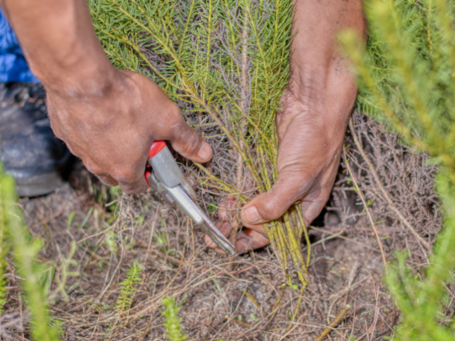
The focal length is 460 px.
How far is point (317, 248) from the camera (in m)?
0.52
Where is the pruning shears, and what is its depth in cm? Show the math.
Location: (180, 191)
Endpoints: (149, 150), (229, 254)
Apparent span = √((229 - 149)² + (254 - 150)²) = 131 px
Real span ≈ 11.5 cm
Distance = focal length · real span / apparent span = 460 · 11.5 / 131 = 40.4 cm
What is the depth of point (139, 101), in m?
0.36
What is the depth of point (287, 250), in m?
0.44
